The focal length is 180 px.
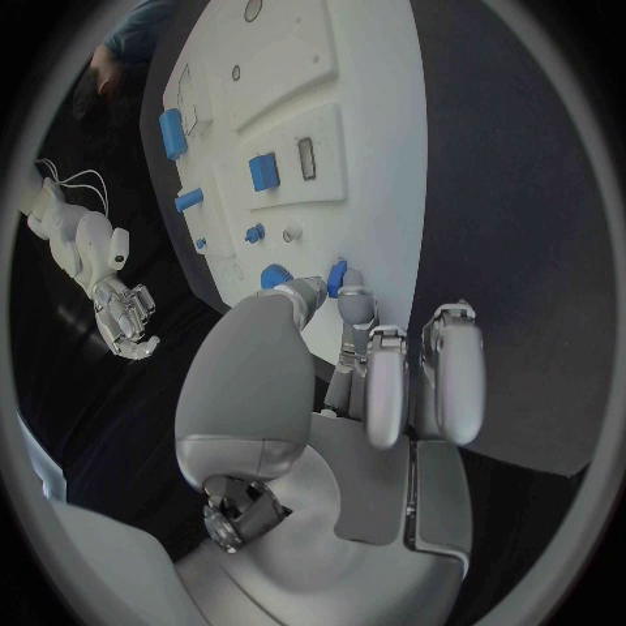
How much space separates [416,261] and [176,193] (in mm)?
445

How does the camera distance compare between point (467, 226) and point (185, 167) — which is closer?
point (467, 226)

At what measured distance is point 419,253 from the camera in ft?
0.345

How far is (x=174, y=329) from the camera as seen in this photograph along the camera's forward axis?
84.9 centimetres

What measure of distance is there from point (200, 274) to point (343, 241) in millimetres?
446

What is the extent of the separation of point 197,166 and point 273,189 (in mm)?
163

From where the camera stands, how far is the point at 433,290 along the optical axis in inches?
4.35

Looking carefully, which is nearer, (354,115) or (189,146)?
(354,115)

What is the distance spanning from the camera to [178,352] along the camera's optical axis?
745mm

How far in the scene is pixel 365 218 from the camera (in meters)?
0.115

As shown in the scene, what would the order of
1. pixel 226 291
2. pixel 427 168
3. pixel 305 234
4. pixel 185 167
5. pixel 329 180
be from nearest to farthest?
pixel 427 168 → pixel 329 180 → pixel 305 234 → pixel 185 167 → pixel 226 291

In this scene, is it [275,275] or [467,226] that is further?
[275,275]

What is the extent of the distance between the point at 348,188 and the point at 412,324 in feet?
0.319

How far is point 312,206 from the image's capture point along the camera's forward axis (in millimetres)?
134

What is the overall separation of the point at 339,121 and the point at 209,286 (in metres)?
0.443

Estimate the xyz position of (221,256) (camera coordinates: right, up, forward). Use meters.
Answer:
(-0.145, 0.070, 0.243)

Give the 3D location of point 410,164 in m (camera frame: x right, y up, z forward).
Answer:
(0.054, 0.069, 0.081)

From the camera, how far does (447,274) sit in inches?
3.92

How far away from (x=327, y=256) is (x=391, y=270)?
0.055m

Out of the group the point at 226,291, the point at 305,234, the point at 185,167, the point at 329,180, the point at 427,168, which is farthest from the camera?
the point at 226,291

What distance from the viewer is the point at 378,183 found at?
97mm

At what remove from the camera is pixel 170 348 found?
29.79 inches

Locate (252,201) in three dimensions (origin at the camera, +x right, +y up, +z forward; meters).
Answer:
(-0.065, 0.090, 0.159)
